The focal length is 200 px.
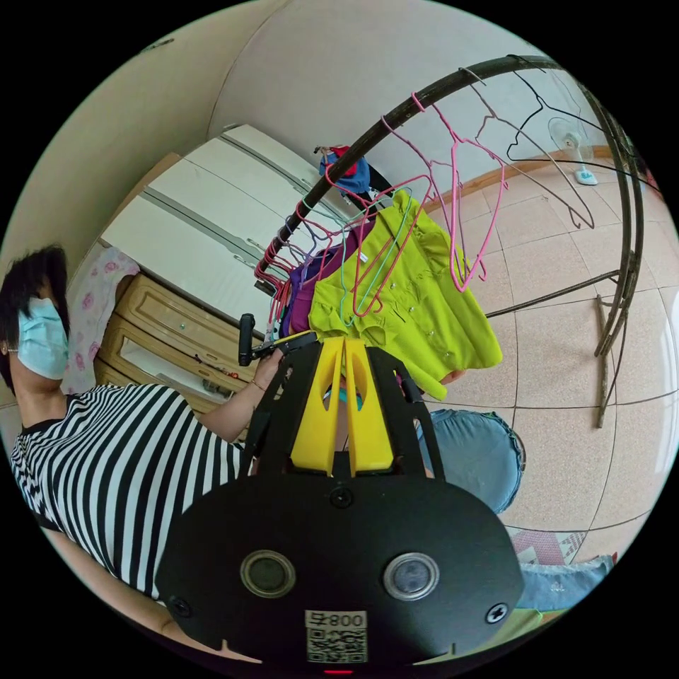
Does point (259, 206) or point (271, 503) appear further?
point (259, 206)

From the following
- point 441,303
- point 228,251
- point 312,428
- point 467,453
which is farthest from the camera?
point 228,251

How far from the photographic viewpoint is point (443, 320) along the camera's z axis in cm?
102.9

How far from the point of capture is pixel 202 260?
1772mm

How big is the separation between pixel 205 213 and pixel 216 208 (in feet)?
0.516

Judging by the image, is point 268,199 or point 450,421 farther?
point 268,199

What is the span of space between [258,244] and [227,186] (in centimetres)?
101.1

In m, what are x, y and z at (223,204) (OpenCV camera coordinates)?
(-1.479, -1.752, 1.855)

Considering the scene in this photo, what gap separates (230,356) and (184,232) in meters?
1.576

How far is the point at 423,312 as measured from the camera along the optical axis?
1043 millimetres

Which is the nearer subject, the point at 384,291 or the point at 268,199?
the point at 384,291

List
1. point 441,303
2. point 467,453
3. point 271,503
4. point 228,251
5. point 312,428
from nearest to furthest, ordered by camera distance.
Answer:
point 271,503, point 312,428, point 467,453, point 441,303, point 228,251

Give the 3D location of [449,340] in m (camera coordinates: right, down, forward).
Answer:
(0.634, -0.030, 1.081)

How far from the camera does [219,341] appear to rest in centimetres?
208.3

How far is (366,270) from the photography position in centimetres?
84.4

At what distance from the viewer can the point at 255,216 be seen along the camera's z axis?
2.112 metres

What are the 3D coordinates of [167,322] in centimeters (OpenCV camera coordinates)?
(-192.7, -25.7, 168.0)

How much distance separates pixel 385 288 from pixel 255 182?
270.0 centimetres

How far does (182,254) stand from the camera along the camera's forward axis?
5.322 feet

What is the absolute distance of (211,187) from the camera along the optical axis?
67.84 inches

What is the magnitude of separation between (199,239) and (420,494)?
8.714ft

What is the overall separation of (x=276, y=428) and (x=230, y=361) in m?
2.484

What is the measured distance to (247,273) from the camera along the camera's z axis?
6.892 ft
